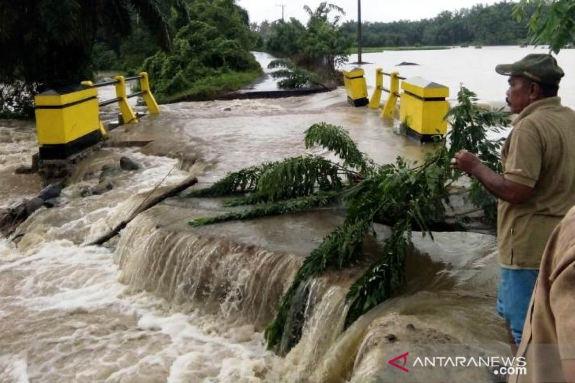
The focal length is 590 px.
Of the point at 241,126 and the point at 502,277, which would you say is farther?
the point at 241,126

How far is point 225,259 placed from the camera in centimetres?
563

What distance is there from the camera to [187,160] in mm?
9625

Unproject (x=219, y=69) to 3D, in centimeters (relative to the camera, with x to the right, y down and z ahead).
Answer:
(-314, -563, 2708)

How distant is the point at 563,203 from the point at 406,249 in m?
1.98

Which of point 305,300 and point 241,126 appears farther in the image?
point 241,126

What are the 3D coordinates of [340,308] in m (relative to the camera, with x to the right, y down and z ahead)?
(0.40, 0.88, 4.43)

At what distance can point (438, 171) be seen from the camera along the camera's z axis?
14.8 feet

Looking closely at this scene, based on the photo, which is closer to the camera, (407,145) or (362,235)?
(362,235)

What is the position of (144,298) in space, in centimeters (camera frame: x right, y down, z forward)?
(-149, 112, 614)

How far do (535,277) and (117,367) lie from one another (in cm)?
350

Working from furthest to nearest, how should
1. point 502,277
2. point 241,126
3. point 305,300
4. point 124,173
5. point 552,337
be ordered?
point 241,126, point 124,173, point 305,300, point 502,277, point 552,337

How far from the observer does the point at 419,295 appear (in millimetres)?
4305

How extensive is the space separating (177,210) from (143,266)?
2.83ft

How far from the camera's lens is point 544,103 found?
111 inches

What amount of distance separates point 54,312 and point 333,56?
2315cm

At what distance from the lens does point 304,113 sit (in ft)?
47.9

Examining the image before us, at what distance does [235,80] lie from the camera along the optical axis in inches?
969

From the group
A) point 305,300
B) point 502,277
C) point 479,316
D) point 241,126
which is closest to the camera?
point 502,277

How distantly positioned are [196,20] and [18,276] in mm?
28529

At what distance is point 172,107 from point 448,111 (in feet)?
48.4

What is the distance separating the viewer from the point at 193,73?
25.8m

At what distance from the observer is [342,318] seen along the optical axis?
14.2 ft
